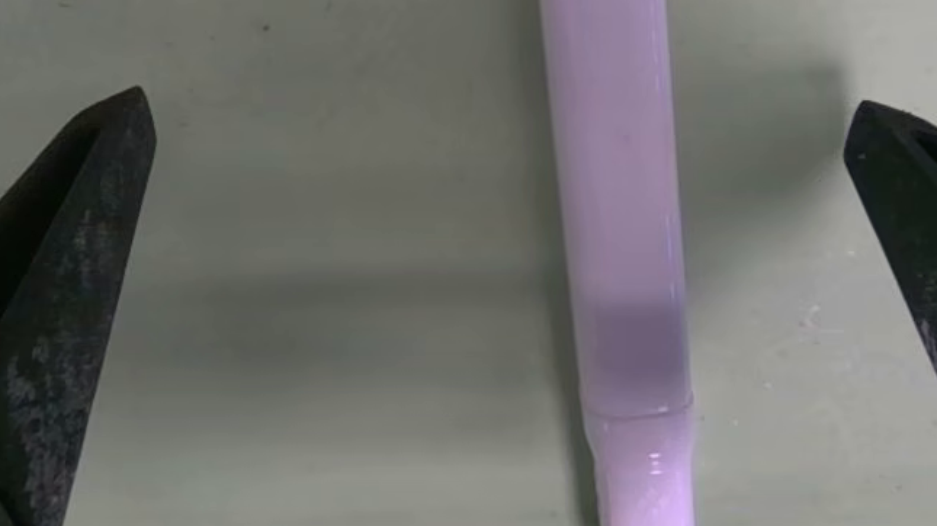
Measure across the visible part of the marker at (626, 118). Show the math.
True size: about 1.6 cm
Edge pixels: (554, 125), (671, 115)
Size in the image = sqrt((671 - 554)^2 + (125 - 115)^2) = 117 px
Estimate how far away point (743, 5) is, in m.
0.13
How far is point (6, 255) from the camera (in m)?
0.09
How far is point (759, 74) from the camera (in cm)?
13.3
